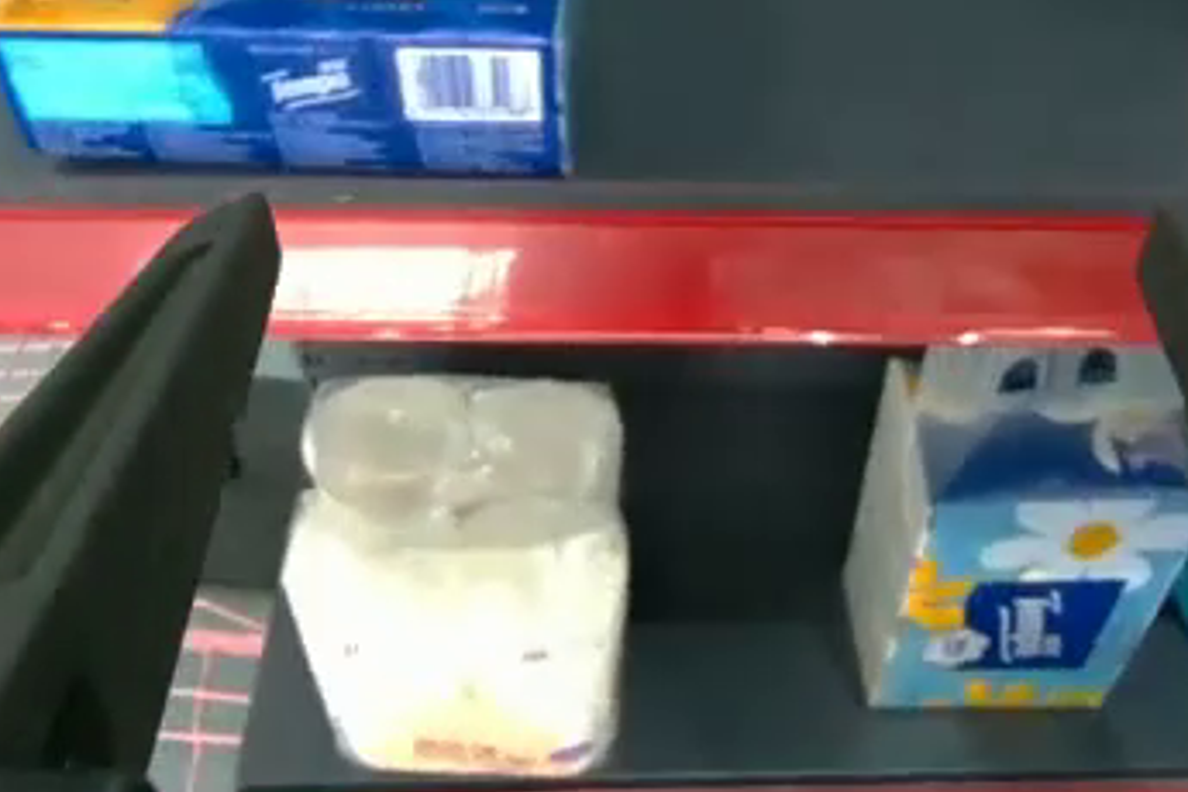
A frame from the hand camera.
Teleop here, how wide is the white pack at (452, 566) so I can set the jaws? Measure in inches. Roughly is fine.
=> 7 inches
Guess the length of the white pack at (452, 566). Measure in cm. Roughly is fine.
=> 24 centimeters
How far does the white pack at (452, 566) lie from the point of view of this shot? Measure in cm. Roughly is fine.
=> 55 centimeters
